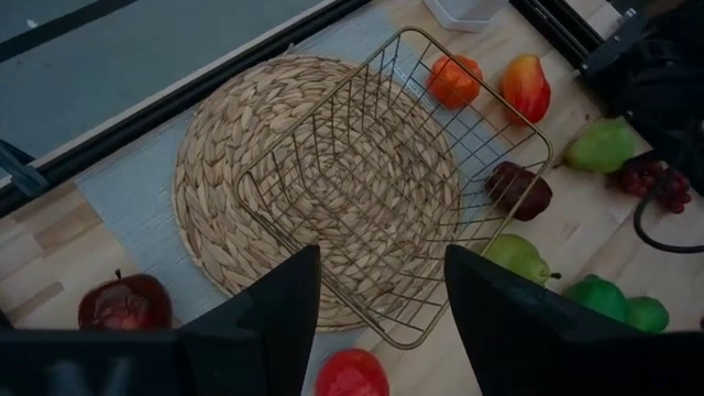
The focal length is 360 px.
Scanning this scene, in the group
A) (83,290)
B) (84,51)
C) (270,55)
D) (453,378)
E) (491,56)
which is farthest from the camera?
(84,51)

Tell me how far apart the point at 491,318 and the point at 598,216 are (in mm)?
591

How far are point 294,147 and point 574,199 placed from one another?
17.14 inches

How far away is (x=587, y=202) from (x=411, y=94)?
325 mm

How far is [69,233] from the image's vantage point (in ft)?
1.305

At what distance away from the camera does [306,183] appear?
1.506 feet

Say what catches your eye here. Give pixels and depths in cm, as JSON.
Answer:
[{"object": "round woven mat", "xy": [220, 165], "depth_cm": 44.3}]

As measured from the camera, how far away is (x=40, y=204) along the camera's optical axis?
1.308 feet

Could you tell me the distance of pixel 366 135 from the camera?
494 millimetres

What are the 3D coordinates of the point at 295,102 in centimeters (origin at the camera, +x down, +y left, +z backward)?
(-13.4, 8.0, -48.4)

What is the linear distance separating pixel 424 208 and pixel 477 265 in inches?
15.72

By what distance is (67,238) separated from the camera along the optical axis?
0.396 metres

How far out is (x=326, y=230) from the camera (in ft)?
1.470

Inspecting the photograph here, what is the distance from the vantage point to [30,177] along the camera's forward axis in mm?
380

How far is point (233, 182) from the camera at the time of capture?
0.442 metres

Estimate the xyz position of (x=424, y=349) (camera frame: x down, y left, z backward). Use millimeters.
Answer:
(185, -87, -444)

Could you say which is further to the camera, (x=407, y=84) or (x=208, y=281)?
(x=407, y=84)

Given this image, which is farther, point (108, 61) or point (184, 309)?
point (108, 61)
